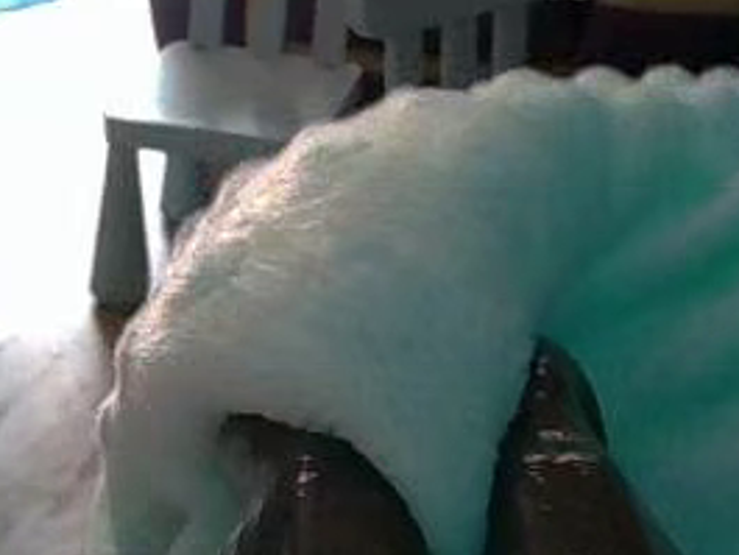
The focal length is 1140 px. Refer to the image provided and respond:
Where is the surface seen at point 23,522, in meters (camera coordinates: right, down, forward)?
(-0.386, 0.274, 1.246)

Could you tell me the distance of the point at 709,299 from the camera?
11.6 centimetres

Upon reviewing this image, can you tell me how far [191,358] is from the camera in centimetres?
8.5

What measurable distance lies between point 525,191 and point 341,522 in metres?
0.044

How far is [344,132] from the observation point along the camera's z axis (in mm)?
111

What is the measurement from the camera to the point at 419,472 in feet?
0.241

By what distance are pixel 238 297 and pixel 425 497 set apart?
0.023 metres

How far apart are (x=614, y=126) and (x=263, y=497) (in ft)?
0.210

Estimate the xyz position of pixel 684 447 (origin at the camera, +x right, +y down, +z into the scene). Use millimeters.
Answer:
(31, 17, 111)

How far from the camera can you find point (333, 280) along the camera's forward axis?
84 millimetres

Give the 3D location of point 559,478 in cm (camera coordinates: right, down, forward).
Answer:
(1.2, 1.3, 7.2)

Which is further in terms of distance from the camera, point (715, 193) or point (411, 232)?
point (715, 193)

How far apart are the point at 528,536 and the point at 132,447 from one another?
0.038 meters

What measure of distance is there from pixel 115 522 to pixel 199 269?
0.081 feet

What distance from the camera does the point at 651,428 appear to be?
112mm

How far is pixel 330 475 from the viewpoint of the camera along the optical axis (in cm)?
7.2

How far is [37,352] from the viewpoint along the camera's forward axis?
151.2cm

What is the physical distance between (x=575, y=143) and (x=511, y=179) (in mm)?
15

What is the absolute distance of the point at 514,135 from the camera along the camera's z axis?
0.110m
